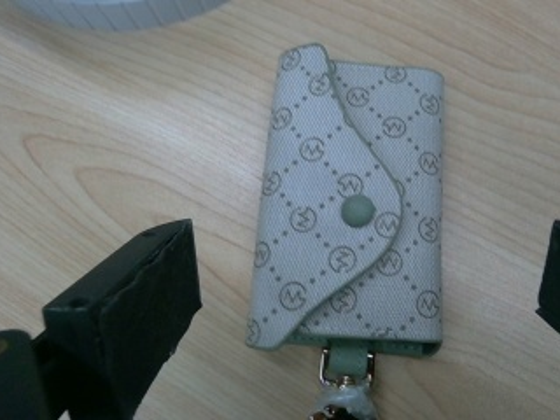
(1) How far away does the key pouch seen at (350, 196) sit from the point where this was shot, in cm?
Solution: 12.3 centimetres.
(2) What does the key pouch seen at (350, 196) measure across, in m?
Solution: 0.060 metres.
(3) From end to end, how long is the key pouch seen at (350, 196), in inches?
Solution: 3.8 inches.
